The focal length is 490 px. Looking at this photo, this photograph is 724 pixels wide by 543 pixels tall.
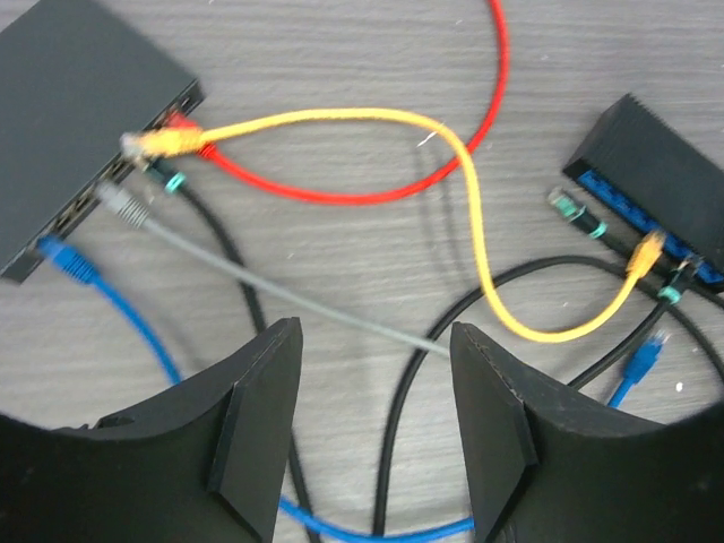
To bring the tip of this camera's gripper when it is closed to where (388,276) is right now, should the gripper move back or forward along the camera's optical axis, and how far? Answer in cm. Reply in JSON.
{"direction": "forward", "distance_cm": 16.4}

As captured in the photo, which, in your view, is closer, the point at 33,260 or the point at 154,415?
the point at 154,415

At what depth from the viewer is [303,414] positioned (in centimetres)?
29.1

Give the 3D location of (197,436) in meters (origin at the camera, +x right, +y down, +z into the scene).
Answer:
(-0.023, 0.023, 0.069)

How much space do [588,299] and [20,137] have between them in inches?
14.23

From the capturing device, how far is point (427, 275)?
12.46 inches

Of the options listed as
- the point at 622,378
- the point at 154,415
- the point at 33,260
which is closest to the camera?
the point at 154,415

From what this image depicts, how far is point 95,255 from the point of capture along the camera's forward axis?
29.7cm

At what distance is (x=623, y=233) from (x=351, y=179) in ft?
0.644

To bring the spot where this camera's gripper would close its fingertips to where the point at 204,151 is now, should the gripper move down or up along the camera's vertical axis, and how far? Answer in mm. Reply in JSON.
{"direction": "up", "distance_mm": 92}

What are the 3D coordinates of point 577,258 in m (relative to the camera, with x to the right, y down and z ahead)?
(0.147, -0.009, 0.326)

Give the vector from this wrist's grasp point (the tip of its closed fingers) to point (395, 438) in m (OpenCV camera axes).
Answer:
(0.017, 0.081, 0.142)

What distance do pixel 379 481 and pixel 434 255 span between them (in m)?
0.143

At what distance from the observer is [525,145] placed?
1.126 feet

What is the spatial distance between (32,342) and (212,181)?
0.137 m

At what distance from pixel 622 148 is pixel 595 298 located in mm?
102

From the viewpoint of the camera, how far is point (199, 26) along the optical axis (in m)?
0.333

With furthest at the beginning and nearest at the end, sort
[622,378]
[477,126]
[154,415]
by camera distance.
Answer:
[477,126]
[622,378]
[154,415]

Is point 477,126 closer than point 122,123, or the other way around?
point 122,123

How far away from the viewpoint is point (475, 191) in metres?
0.284

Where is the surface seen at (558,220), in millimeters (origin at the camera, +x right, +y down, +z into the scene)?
(137, -36, 335)

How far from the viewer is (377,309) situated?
1.013 feet

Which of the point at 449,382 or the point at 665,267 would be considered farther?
the point at 665,267

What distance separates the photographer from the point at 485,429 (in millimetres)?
99

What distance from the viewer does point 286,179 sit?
31.9cm

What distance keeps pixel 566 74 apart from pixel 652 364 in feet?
0.716

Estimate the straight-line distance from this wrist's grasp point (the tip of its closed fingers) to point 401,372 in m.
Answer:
0.161
